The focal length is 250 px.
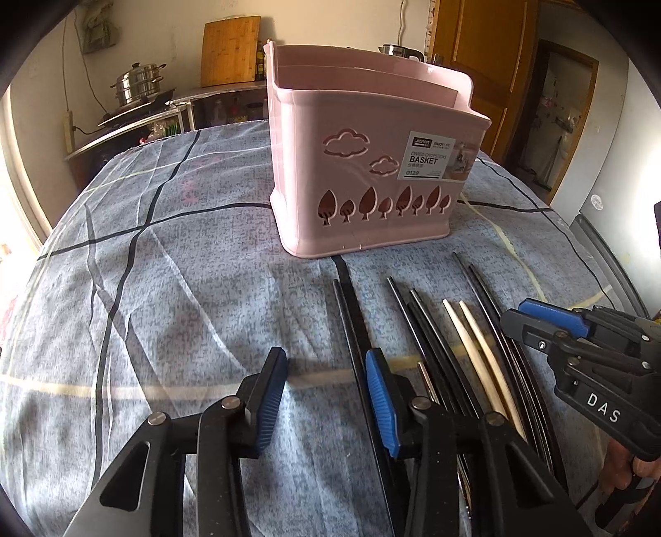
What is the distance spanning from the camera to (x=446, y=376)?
12.2 centimetres

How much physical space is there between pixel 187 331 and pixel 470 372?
0.539ft

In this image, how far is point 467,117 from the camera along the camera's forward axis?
0.381 feet

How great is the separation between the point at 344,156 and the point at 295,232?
2.48 inches

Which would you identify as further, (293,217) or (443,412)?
(293,217)

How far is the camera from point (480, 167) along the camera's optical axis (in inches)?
13.08

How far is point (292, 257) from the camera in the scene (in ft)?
0.560

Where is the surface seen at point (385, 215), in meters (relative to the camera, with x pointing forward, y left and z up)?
(0.172, -0.041, 0.052)

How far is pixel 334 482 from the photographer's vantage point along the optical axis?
0.291 ft

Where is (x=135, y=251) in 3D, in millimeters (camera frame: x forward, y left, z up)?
(164, 159, 31)

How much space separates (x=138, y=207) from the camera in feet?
0.664

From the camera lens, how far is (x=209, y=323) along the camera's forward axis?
0.436 feet

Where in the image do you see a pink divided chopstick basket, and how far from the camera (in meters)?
(372,165), 0.135 meters

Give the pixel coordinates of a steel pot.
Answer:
(138, 83)

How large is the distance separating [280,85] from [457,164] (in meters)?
0.129

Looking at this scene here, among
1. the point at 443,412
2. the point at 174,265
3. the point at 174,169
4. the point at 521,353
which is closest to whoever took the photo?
the point at 443,412

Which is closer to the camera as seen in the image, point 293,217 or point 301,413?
point 301,413

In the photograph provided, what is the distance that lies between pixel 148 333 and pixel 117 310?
1.57 inches

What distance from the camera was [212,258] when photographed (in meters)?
0.164
